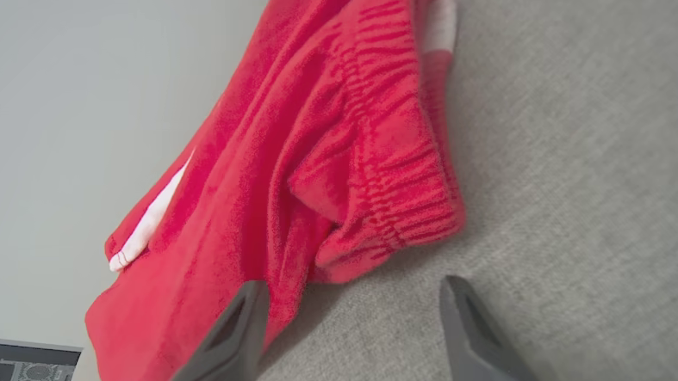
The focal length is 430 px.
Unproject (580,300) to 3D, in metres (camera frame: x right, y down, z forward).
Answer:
(0.047, 0.022, 0.081)

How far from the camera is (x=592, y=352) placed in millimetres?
76

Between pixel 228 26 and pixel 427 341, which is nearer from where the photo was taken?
pixel 427 341

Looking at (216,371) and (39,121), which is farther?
(39,121)

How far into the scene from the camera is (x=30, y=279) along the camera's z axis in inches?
30.92

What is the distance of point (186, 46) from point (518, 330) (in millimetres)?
593

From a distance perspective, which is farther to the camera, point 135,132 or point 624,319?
point 135,132

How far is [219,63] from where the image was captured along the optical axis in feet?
2.009

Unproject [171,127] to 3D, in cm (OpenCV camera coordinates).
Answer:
(-25.8, -9.6, 65.9)

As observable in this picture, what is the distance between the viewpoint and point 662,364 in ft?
0.221

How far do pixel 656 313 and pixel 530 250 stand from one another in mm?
27

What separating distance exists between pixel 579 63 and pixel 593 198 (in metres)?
0.033

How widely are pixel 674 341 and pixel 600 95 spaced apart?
5.1 cm

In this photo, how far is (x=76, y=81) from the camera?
566mm

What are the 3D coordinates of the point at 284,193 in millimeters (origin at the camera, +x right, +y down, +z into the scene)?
(-16, 1, 124)

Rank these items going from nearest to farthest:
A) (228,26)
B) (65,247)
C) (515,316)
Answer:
(515,316) → (228,26) → (65,247)

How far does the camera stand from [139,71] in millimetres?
586

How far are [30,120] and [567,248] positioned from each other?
693 mm

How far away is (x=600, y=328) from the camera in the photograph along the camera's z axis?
77 mm

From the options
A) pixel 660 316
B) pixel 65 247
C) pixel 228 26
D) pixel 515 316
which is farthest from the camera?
pixel 65 247

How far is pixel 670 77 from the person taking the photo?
0.080 metres

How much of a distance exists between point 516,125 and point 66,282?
3.099 ft

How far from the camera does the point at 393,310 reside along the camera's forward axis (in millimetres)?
118
